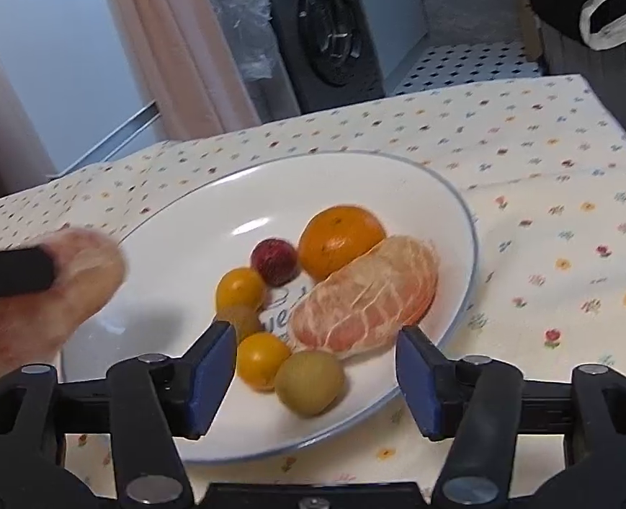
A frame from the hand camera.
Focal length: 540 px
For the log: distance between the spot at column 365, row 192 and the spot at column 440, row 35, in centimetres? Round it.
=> 262 cm
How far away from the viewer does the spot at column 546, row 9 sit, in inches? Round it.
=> 36 in
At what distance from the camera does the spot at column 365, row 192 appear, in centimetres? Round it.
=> 29 cm
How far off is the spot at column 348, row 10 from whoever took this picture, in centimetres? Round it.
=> 190 cm
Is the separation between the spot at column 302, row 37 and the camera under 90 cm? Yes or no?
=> No
